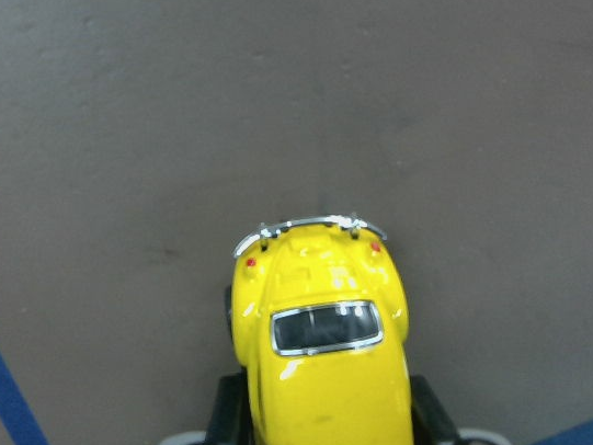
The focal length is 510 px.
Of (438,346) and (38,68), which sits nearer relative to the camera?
(38,68)

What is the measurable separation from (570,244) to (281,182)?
9.4 centimetres

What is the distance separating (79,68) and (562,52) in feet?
0.468

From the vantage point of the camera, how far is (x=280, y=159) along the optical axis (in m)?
0.153

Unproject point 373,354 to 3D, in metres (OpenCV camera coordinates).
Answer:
(0.019, 0.033, 0.125)

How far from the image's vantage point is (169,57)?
146 millimetres

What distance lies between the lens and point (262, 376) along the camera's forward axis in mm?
125

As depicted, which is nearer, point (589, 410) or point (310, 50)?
point (310, 50)

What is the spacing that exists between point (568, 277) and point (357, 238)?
0.248 ft

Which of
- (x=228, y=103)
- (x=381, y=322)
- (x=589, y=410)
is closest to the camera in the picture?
(x=381, y=322)

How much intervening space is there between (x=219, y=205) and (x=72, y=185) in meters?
0.044

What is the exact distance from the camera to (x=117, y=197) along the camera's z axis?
152 mm

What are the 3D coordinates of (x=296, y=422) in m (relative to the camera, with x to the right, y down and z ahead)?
(0.000, 0.048, 0.122)

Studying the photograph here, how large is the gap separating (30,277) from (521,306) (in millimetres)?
156

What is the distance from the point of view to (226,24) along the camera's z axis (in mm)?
145

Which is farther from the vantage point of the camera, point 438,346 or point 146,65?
point 438,346

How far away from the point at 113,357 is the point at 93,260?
0.106 ft

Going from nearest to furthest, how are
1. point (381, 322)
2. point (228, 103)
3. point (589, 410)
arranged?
1. point (381, 322)
2. point (228, 103)
3. point (589, 410)

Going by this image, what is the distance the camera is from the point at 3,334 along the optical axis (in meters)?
0.158

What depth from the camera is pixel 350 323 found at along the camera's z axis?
4.99 inches

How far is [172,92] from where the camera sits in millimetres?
148

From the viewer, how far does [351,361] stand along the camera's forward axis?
0.409ft

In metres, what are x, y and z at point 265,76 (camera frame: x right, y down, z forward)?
(-0.009, -0.043, 0.148)
